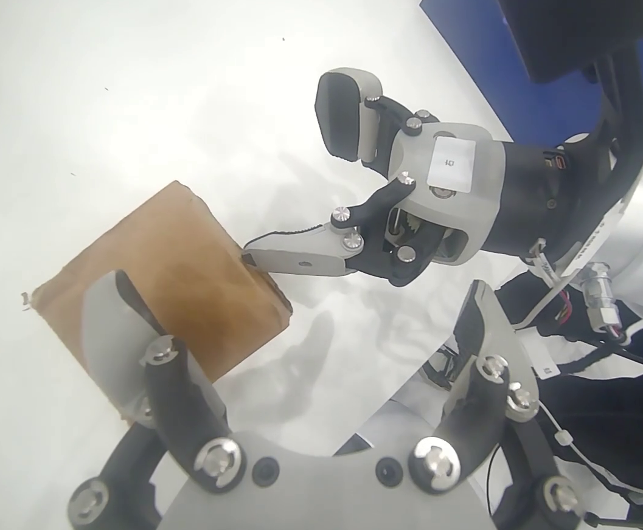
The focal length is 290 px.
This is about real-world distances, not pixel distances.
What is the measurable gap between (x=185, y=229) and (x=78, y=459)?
17.0 centimetres

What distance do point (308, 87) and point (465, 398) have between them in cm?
30.7

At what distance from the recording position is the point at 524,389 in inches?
3.05

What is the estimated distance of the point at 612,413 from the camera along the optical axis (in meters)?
0.45

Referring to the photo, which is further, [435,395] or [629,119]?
[435,395]

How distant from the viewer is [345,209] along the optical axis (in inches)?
5.01

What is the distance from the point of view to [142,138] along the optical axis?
227 millimetres

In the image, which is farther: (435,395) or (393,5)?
(435,395)

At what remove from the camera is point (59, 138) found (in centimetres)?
20.8

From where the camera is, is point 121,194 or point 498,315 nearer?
point 498,315

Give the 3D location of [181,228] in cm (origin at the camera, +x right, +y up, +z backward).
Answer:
(-5.6, 1.4, -11.7)

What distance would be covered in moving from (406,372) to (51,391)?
254mm

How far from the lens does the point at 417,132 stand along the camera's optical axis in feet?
0.49

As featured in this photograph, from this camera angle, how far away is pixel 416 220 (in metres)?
0.14

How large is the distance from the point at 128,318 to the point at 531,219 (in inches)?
6.45

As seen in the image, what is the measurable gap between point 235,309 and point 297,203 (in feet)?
0.49

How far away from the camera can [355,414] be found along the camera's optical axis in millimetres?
228

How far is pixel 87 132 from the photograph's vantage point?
0.21 metres

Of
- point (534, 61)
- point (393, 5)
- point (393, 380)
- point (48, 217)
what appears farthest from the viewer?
point (393, 5)

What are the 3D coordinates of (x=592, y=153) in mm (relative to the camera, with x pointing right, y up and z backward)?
(115, 48, -114)

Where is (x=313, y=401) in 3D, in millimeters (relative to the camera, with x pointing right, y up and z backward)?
(-6, -105, -221)

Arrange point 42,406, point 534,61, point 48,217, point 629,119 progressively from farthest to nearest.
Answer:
point 48,217
point 42,406
point 629,119
point 534,61

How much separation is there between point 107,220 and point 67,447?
0.481 feet
